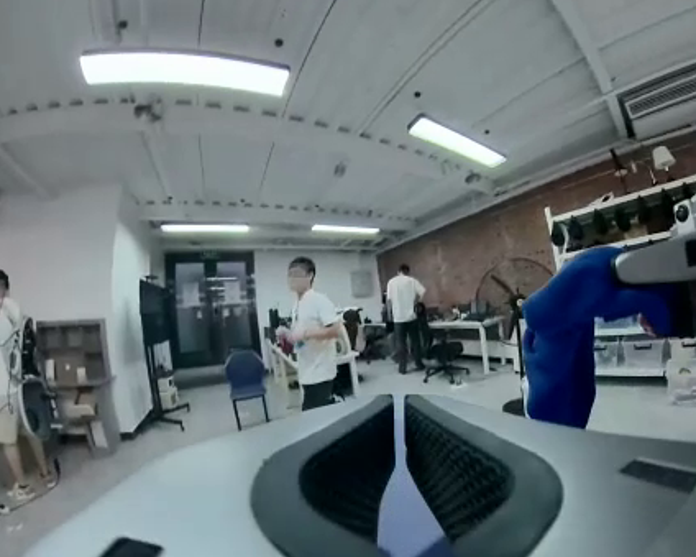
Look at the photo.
Prompt: the depth at point x=496, y=357?
Options: 2.26 m | 1.10 m | 3.24 m | 1.57 m
Response: 3.24 m

Prompt: how far point x=186, y=255 from point x=381, y=293
Options: 1.12 m | 2.17 m | 4.20 m | 8.13 m
Response: 4.20 m

Prompt: Point x=245, y=158 is how far from the camera?
Options: 1.29 m | 2.50 m
Response: 2.50 m

